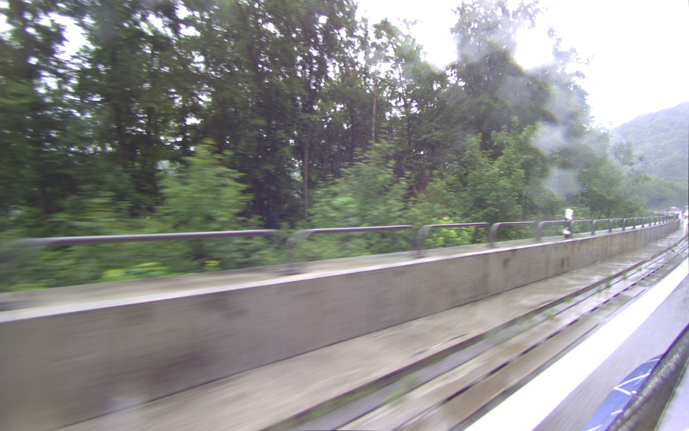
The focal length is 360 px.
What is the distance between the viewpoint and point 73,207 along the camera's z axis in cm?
1311

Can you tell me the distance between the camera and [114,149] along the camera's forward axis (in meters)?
16.5

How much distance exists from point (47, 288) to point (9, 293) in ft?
2.13

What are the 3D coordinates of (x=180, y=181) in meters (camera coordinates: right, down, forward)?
(-3.95, -0.71, 8.84)

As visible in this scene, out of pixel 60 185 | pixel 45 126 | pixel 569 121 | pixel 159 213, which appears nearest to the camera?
pixel 159 213

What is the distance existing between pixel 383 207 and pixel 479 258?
5.56 m

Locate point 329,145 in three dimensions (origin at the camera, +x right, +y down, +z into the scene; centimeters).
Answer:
(-90, -545, 3072)

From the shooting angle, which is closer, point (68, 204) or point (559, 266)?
point (559, 266)

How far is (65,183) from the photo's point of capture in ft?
46.8

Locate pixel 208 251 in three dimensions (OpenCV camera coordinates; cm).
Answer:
(-302, 88, 819)

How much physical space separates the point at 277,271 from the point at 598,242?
8648 mm

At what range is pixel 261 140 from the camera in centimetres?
1893

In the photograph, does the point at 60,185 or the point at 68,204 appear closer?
the point at 68,204

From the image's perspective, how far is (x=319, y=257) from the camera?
8.42m

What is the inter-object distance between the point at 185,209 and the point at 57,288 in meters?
2.71

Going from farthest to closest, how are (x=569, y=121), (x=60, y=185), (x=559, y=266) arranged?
(x=569, y=121) → (x=60, y=185) → (x=559, y=266)

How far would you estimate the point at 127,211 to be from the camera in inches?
635

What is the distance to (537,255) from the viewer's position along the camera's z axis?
6.74 metres

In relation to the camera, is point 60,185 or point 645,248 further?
point 60,185

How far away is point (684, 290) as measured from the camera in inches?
264

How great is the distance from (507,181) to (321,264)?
11.4m

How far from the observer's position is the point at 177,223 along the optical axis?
350 inches

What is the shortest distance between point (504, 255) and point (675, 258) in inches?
395
